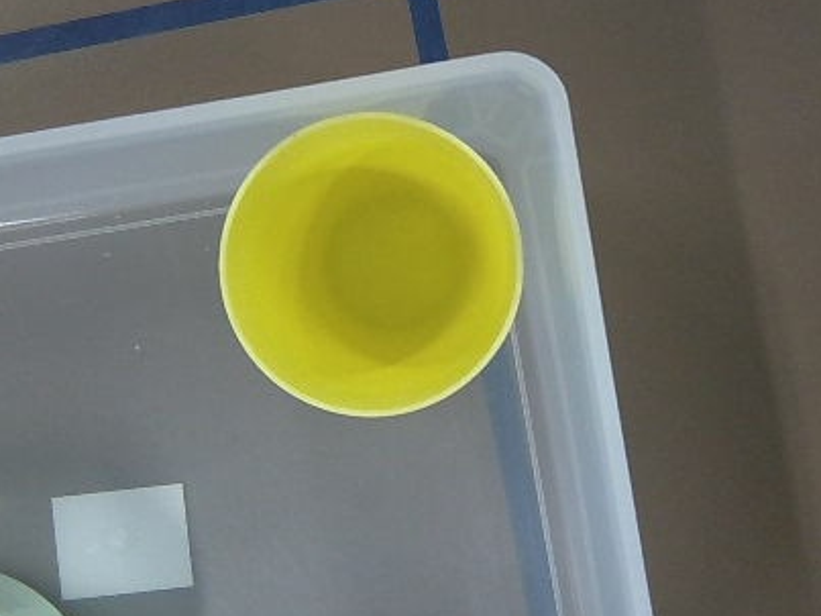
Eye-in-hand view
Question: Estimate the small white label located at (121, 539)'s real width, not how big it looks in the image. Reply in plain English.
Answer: The real-world width of the small white label located at (121, 539) is close to 1.7 in.

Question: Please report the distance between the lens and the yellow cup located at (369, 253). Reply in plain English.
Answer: From the viewpoint of this photo, the yellow cup located at (369, 253) is 11.8 in away.

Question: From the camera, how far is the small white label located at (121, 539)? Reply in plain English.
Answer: The small white label located at (121, 539) appears at a camera distance of 12.5 in.

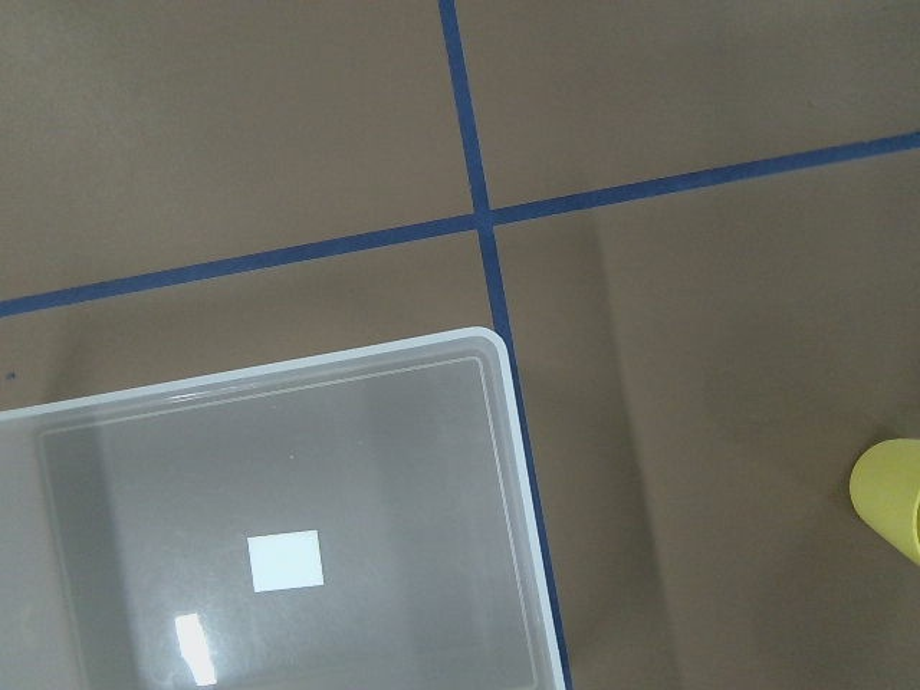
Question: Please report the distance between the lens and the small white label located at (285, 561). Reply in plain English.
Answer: From the viewpoint of this photo, the small white label located at (285, 561) is 16.6 in away.

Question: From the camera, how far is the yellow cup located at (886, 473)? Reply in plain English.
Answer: The yellow cup located at (886, 473) appears at a camera distance of 14.7 in.

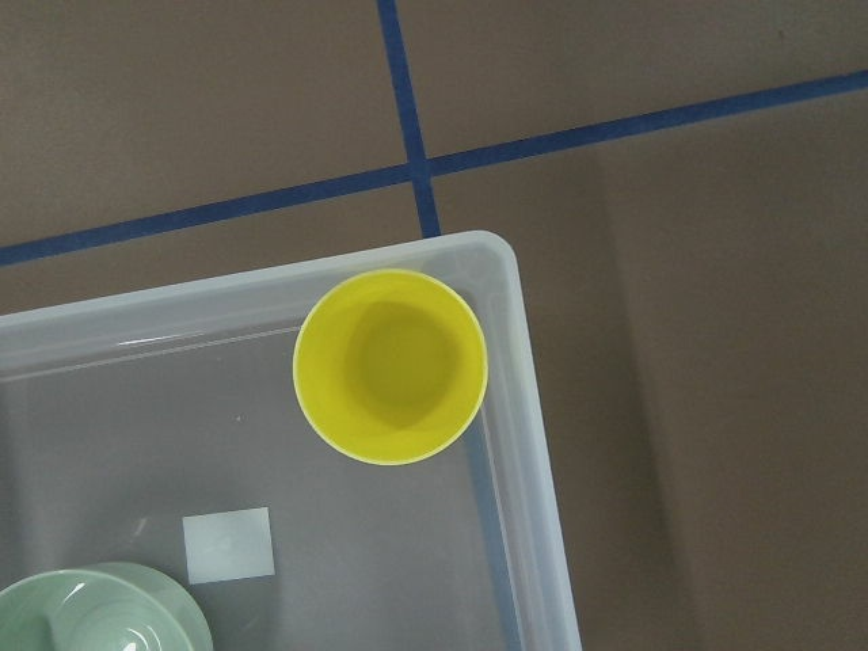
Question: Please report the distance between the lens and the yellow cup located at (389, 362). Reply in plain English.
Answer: From the viewpoint of this photo, the yellow cup located at (389, 362) is 12.1 in away.

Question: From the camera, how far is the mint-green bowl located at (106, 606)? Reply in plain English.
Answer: The mint-green bowl located at (106, 606) appears at a camera distance of 12.7 in.

